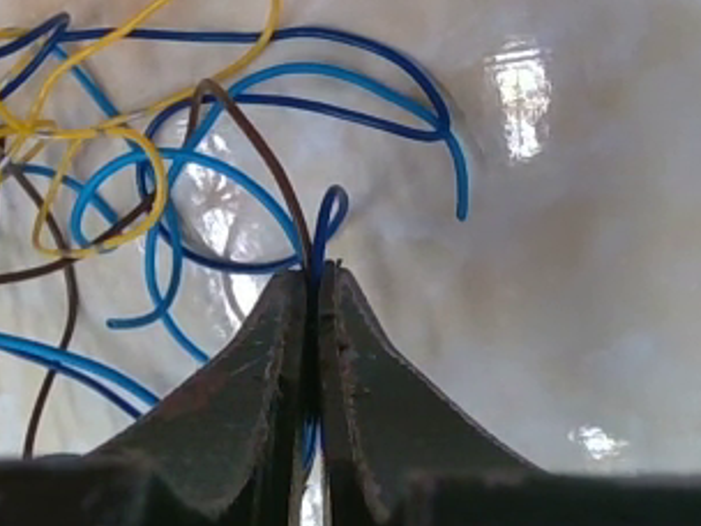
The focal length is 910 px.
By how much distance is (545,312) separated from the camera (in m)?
0.16

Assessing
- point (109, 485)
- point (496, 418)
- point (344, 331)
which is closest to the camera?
point (109, 485)

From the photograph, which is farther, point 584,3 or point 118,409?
point 118,409

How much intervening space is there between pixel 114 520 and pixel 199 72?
0.498 feet

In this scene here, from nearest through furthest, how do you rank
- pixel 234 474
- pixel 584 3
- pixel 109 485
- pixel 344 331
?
1. pixel 109 485
2. pixel 234 474
3. pixel 344 331
4. pixel 584 3

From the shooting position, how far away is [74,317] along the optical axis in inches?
7.96

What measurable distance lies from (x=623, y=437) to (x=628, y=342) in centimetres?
1.7

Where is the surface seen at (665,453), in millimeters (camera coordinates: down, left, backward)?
(32, -54, -160)

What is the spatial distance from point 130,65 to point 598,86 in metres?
0.09

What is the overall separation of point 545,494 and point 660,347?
0.13 metres

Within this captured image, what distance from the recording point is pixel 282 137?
17.3 centimetres

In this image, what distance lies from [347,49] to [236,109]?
0.03m

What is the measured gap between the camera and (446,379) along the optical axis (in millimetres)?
172

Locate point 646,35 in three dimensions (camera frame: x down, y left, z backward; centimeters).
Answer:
(-3.7, -4.8, -14.4)

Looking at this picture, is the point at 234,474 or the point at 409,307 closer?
the point at 234,474

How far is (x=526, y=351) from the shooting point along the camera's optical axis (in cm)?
16.5

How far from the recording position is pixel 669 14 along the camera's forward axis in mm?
142

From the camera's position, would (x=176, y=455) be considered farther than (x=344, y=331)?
No

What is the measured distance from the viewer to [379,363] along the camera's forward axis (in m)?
0.10

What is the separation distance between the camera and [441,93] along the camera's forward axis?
15.9cm

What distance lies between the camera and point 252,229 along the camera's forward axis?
18.0cm

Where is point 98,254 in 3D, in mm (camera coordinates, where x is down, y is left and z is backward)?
(-2, 55, -196)

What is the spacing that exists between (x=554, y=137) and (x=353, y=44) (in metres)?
0.04
